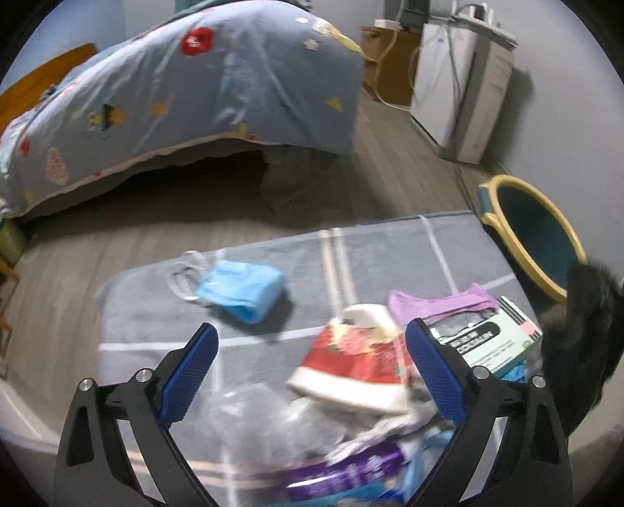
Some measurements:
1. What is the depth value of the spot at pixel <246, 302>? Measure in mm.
182
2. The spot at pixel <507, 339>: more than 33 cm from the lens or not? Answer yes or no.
No.
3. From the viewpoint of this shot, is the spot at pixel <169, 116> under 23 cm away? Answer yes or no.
No.
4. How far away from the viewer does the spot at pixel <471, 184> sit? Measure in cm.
72.8
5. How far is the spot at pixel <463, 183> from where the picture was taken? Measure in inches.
28.7
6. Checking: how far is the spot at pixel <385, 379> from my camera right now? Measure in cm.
13.4
